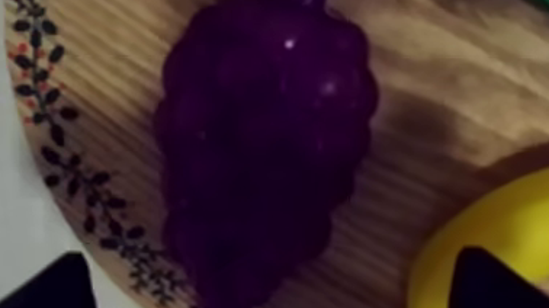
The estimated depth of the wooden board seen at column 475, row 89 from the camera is 7.1 inches.
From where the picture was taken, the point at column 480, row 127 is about 7.2 inches away.
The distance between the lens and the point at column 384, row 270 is 7.9 inches.
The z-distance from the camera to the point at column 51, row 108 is 7.8 inches.
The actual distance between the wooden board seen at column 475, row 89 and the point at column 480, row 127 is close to 0.5 inches.
